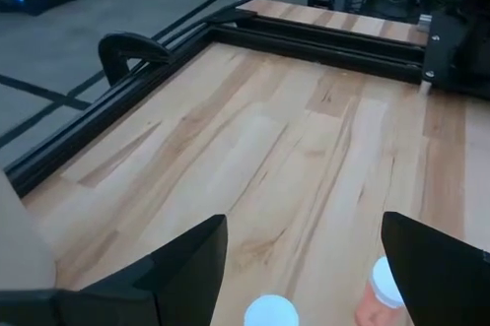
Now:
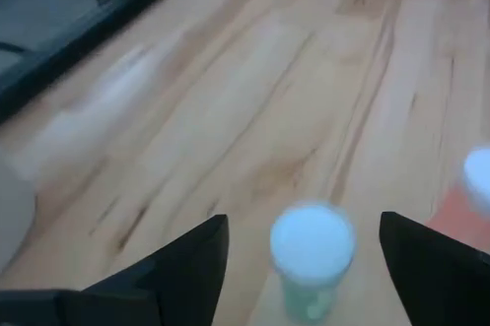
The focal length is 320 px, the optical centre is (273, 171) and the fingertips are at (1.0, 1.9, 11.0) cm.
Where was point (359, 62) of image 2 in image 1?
[322, 155]
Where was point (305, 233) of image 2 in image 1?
[266, 317]
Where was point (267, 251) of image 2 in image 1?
[241, 323]
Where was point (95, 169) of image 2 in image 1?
[105, 241]
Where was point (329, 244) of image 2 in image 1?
[282, 325]
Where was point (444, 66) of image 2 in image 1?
[387, 164]
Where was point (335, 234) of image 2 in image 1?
[286, 319]
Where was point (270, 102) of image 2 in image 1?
[250, 187]
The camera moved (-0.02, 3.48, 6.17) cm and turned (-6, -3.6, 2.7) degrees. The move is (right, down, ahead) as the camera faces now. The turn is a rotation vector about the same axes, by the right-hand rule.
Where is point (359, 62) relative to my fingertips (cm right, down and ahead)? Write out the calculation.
In image 1: (322, 155)
Lens distortion: small
With the camera's turn undone = (322, 155) rotated by (6, 3.6, -2.7) degrees = (342, 118)
Shift in y = 118 − 62 = 56 px
Pixels from centre = 118 − 171 = -53 px
Depth = (focal length × move down − pixels from centre × move ahead) / shift = (320 × 3.48 − (-53) × 6.17) / 56 = (1113.6 − (-327.01)) / 56 = 1440.61 / 56 = 25.7 cm
Right of the camera = (x − centre x) × depth / focal length = (359 − 273) × 25.7 / 320 = 6.9 cm
Down from the camera = (y − centre y) × depth / focal length = (62 − 171) × 25.7 / 320 = -8.8 cm
Offset = (right, down, depth) − fingertips = (6.9, -8.8, 25.7) − (1.0, 1.9, 11.0) = (5.9, -10.7, 14.7) cm
If I closed now, would that point be between the fingertips? no
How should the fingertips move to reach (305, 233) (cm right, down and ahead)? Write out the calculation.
In image 1: (266, 317)
Lens distortion: small
With the camera's turn undone = (266, 317) rotated by (6, 3.6, -2.7) degrees = (292, 278)
Shift in y = 278 − 233 = 45 px
Pixels from centre = 278 − 171 = 107 px
Depth = (focal length × move down − pixels from centre × move ahead) / shift = (320 × 3.48 − 107 × 6.17) / 45 = (1113.6 − 660.19) / 45 = 453.41 / 45 = 10.1 cm
Right of the camera = (x − centre x) × depth / focal length = (305 − 273) × 10.1 / 320 = 1.0 cm
Down from the camera = (y − centre y) × depth / focal length = (233 − 171) × 10.1 / 320 = 2.0 cm
Offset = (right, down, depth) − fingertips = (1.0, 2.0, 10.1) − (1.0, 1.9, 11.0) = (0.0, 0.1, -0.9) cm
If I closed now, would that point be between the fingertips? yes
